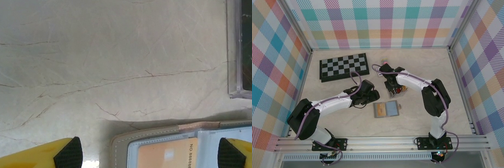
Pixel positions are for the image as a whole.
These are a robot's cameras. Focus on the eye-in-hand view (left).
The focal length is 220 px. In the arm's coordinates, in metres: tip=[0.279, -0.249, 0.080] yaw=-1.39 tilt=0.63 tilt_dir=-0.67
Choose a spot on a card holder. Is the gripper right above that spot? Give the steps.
Card holder: pixel (119, 167)
Where the gripper would land: (105, 115)
Error right in the image ~ 0.009 m
Error up in the image ~ -0.039 m
Image right, in the arm's axes = (cos(yaw), sin(yaw)) = (cos(-1.39), sin(-1.39)) = (0.180, -0.984)
Image up, in the arm's axes = (-sin(yaw), cos(yaw)) = (0.984, 0.180)
Move = error right * image right + error up * image up = 0.009 * (0.180, -0.984) + (-0.039) * (0.984, 0.180) = (-0.037, -0.016) m
Target = tip + move = (0.279, -0.249) + (-0.037, -0.016) = (0.242, -0.265) m
Length of the move = sqrt((-0.037)**2 + (-0.016)**2) = 0.040 m
Lined up (within 0.02 m)? 0.040 >= 0.02, so no
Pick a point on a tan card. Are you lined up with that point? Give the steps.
Tan card: pixel (167, 167)
Where the gripper would land: (105, 115)
Error right in the image ~ 0.044 m
Error up in the image ~ -0.044 m
Image right, in the arm's axes = (cos(yaw), sin(yaw)) = (cos(-1.39), sin(-1.39)) = (0.180, -0.984)
Image up, in the arm's axes = (-sin(yaw), cos(yaw)) = (0.984, 0.180)
Move = error right * image right + error up * image up = 0.044 * (0.180, -0.984) + (-0.044) * (0.984, 0.180) = (-0.035, -0.051) m
Target = tip + move = (0.279, -0.249) + (-0.035, -0.051) = (0.244, -0.300) m
Length of the move = sqrt((-0.035)**2 + (-0.051)**2) = 0.062 m
Lined up (within 0.02 m)? 0.062 >= 0.02, so no
